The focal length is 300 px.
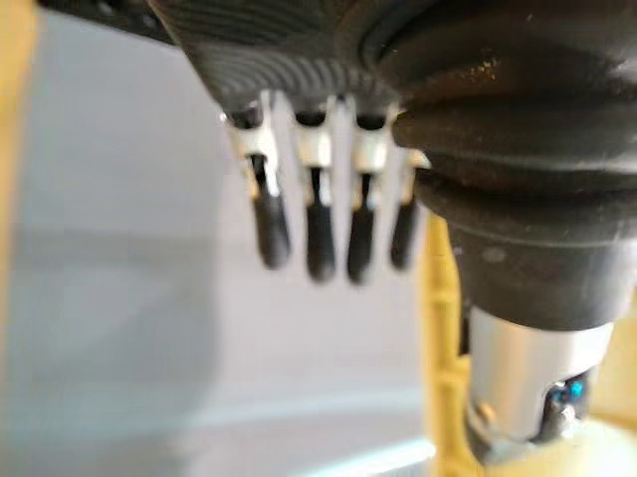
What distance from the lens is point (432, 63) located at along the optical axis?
6.4 cm

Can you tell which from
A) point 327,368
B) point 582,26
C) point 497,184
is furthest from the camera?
point 327,368

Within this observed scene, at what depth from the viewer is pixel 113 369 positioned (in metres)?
0.583

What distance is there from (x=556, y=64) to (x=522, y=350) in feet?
0.703

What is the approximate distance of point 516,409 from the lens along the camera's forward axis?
244mm

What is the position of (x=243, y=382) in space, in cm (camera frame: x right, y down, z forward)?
(-19.6, 31.6, 69.8)

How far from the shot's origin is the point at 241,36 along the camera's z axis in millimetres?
95

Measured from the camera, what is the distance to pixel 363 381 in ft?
2.813

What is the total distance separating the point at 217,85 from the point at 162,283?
0.622 meters

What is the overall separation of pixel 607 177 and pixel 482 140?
33 mm

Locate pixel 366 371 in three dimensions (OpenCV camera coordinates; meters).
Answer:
(0.112, 0.361, 0.866)

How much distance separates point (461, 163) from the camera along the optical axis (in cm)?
8.4

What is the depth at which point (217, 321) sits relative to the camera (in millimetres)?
681

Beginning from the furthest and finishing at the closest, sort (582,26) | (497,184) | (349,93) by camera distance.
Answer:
(349,93) → (497,184) → (582,26)

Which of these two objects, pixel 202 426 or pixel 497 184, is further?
pixel 202 426

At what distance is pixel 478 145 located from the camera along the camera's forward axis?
0.061 meters

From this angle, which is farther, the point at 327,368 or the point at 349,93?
the point at 327,368

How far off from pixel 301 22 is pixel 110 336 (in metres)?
0.687

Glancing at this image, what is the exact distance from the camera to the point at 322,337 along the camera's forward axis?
80.6 centimetres

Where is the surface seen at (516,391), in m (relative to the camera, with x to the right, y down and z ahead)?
(0.147, 0.113, 0.235)

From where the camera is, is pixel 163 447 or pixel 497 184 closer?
pixel 497 184

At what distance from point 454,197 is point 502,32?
0.041 metres
